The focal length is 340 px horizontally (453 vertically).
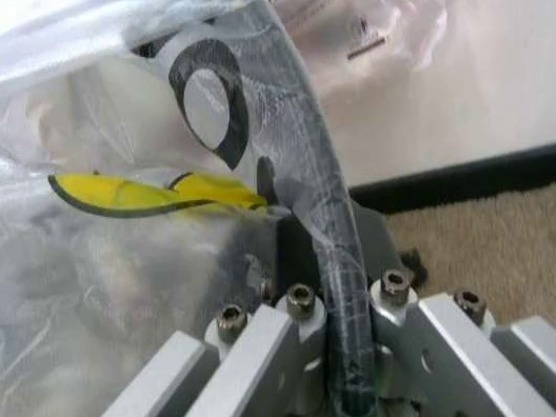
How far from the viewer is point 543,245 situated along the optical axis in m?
0.380

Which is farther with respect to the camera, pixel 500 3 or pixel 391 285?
pixel 500 3

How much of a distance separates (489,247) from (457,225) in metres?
0.043

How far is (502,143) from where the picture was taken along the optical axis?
0.398 metres

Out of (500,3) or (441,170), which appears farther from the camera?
(441,170)

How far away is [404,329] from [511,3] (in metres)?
0.354

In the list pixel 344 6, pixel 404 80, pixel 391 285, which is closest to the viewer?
pixel 391 285

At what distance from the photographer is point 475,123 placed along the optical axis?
15.58 inches

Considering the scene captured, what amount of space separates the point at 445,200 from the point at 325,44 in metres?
0.245

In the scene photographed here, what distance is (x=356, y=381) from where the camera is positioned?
0.293 ft

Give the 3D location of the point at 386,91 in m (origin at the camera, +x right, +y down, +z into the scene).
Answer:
(0.129, -0.104, 0.402)

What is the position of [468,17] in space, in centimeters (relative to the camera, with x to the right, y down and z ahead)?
(19.4, -14.6, 34.2)

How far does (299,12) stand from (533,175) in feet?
1.037

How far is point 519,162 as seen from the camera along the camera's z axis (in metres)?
0.399

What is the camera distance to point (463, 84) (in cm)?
37.7

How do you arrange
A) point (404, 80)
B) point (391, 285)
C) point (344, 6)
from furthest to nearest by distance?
point (404, 80), point (344, 6), point (391, 285)

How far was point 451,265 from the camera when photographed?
42.2 centimetres

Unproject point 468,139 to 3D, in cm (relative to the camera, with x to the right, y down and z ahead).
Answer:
(22.9, -6.2, 40.7)

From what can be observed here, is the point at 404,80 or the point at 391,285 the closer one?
the point at 391,285

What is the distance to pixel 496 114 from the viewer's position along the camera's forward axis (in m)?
0.383

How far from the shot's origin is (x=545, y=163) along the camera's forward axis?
0.391m

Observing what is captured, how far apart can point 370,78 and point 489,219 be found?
0.742 feet

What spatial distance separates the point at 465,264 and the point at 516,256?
0.174ft
